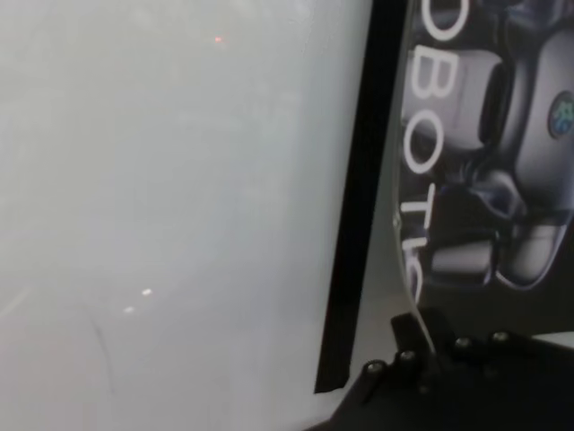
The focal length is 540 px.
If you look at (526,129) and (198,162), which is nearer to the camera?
(198,162)

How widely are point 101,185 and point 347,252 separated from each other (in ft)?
0.299

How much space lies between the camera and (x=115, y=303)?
151 millimetres

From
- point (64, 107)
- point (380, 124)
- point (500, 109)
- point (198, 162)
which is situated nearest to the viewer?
point (64, 107)

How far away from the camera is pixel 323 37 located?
0.548 ft

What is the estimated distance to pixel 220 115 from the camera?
0.153 meters

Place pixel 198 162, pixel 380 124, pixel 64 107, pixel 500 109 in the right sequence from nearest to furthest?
pixel 64 107 < pixel 198 162 < pixel 380 124 < pixel 500 109

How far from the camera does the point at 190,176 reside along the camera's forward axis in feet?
0.500

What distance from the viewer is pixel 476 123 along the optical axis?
8.55 inches

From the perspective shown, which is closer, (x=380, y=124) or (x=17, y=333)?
(x=17, y=333)

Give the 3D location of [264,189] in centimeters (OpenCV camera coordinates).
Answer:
(-0.9, -1.1, 16.8)

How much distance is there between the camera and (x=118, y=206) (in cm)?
14.3

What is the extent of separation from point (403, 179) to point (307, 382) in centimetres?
8.6

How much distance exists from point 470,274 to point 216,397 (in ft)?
0.397

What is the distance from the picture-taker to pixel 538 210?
227 mm

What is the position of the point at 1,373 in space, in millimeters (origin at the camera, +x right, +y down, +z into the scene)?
(-77, 39, 143)

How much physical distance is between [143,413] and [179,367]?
0.017 metres

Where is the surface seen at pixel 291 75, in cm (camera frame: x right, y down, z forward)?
(0.0, -4.5, 16.4)

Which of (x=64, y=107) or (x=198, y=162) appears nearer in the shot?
(x=64, y=107)

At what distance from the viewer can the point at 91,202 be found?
139 mm

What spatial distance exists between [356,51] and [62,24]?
90mm

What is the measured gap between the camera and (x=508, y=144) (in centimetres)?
21.9

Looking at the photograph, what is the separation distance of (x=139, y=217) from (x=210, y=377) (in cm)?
5.9
